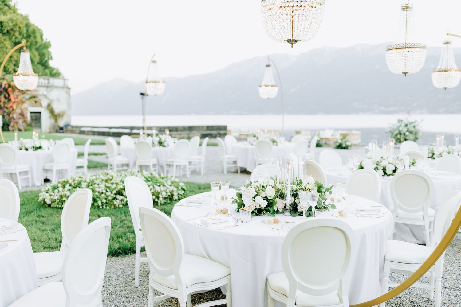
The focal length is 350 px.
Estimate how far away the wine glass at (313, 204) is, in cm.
268.2
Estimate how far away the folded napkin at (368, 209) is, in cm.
300.0
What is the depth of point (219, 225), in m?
2.670
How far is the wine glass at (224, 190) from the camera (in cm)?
301.4
